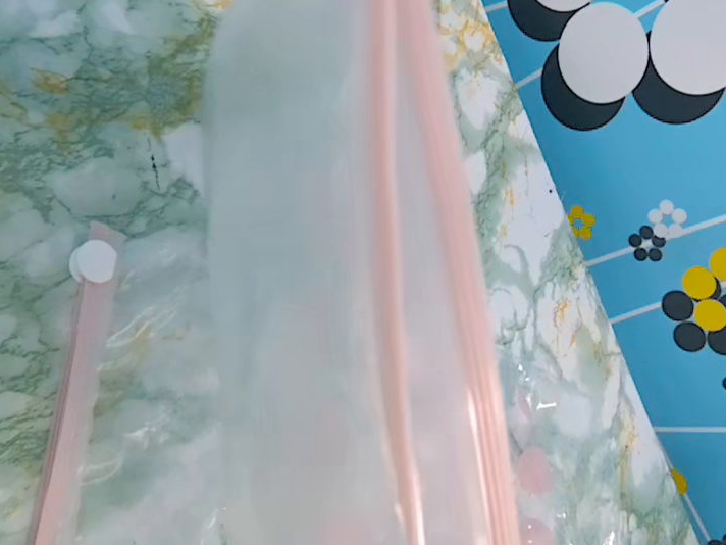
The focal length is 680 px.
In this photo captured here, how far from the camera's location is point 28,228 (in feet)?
0.896

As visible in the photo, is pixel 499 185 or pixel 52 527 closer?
pixel 52 527

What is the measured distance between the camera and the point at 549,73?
620 mm

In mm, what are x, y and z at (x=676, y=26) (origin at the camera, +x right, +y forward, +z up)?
(258, 540, 189)

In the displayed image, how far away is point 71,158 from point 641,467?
487 mm

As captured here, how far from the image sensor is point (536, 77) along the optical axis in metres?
0.628

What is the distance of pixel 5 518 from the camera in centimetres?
24.5

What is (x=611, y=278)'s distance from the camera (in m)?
0.640

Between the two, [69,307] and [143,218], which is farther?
[143,218]

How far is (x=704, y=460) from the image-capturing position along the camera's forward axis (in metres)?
0.638

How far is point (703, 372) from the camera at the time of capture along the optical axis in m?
0.611

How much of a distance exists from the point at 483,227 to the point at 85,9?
28.6cm

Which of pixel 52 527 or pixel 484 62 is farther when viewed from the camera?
pixel 484 62

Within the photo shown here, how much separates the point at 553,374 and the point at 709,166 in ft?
0.721

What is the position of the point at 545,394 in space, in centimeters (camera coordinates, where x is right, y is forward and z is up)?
(13.4, 48.9, -8.2)

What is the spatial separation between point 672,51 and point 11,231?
50.4 centimetres

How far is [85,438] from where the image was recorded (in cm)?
26.8
